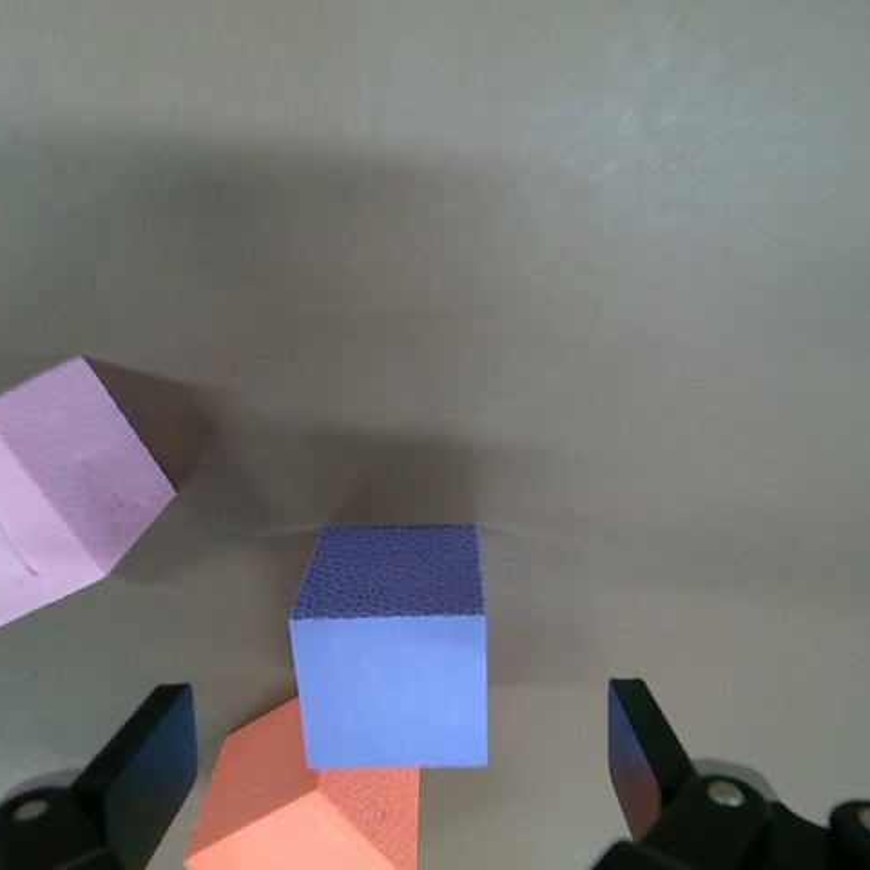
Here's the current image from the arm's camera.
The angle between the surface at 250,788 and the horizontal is 89°.
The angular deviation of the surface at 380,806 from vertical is 1°.
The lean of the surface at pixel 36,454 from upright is 0°.
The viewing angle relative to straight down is 20°.
